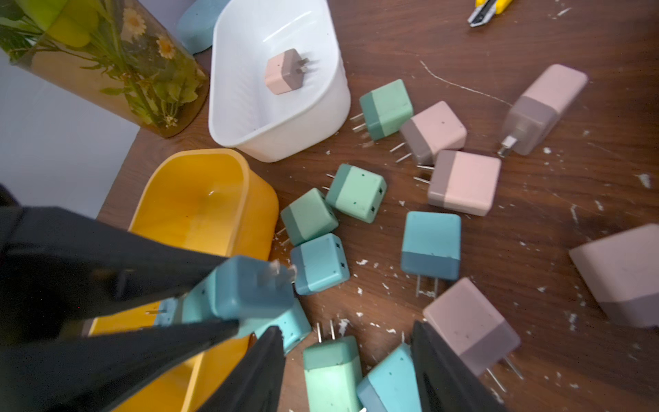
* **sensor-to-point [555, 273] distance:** 168 millimetres
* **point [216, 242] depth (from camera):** 302 millimetres
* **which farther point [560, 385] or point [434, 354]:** Point [560, 385]
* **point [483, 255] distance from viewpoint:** 189 millimetres
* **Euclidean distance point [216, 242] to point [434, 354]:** 298 millimetres
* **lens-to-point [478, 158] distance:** 188 millimetres
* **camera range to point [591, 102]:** 195 millimetres
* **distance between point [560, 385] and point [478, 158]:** 153 millimetres
